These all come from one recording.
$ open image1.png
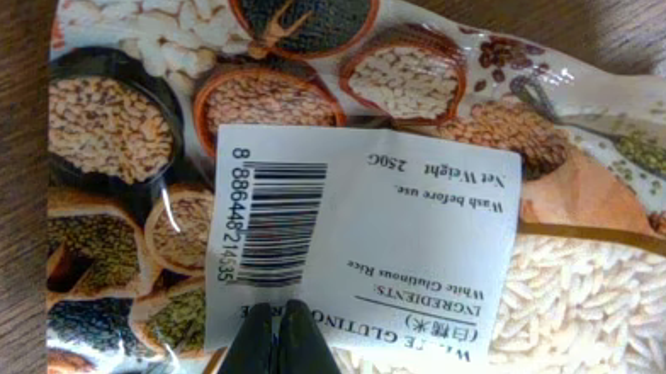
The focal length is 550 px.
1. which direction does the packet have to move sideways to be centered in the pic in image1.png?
left
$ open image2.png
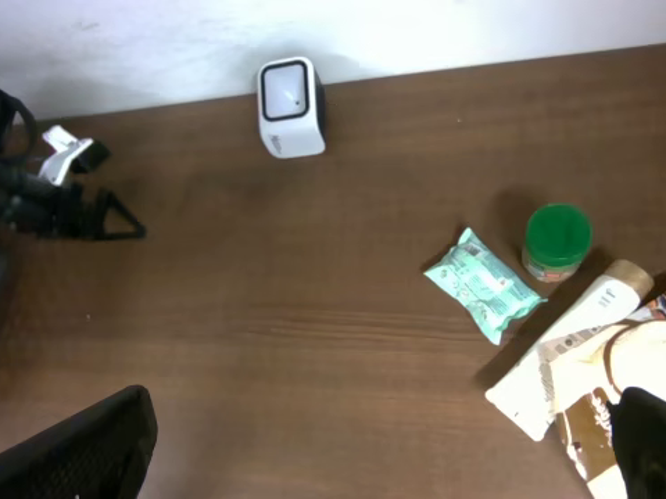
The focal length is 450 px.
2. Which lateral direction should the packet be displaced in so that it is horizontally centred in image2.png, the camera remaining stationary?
left
